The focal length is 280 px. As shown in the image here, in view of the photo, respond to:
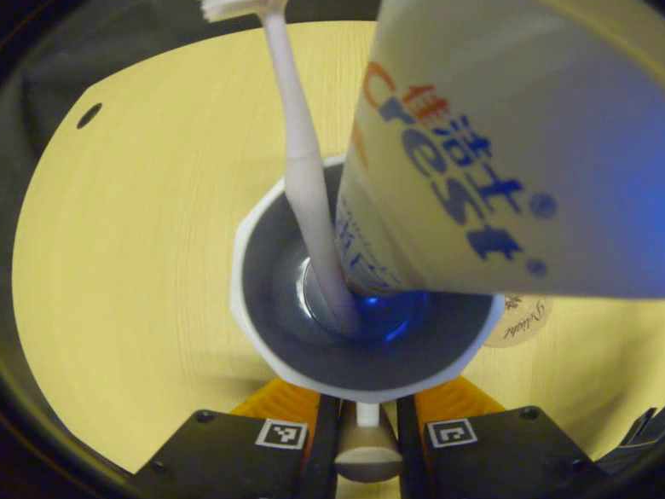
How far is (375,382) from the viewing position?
7.6cm

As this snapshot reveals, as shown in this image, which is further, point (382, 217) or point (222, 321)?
point (222, 321)

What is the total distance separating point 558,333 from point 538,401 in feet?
0.21

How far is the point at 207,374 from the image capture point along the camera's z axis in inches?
5.92

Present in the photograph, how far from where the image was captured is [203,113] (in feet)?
0.62

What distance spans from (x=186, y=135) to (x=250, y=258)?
0.18 metres

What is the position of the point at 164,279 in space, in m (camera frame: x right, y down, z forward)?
(-0.120, 0.025, 0.167)

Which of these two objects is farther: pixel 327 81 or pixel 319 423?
pixel 327 81

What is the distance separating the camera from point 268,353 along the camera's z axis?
0.249 feet

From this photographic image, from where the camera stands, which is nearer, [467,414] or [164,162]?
[467,414]

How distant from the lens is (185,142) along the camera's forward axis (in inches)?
7.40

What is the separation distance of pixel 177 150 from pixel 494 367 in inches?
11.55

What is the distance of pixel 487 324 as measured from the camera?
0.07 metres

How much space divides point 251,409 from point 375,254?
0.255 feet

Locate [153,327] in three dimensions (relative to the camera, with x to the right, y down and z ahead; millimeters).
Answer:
(-132, 64, 160)

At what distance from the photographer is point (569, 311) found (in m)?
0.13

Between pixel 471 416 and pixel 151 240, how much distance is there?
0.729ft

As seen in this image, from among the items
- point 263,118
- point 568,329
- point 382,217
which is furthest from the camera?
point 263,118

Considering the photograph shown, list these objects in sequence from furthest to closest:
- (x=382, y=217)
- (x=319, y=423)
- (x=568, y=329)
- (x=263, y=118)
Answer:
(x=263, y=118)
(x=568, y=329)
(x=319, y=423)
(x=382, y=217)

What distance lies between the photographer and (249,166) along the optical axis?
18.0 centimetres

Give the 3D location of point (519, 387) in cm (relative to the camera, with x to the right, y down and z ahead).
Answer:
(12.1, 10.9, 12.9)

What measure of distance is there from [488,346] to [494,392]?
1.56 inches

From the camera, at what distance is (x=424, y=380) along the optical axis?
0.07 metres
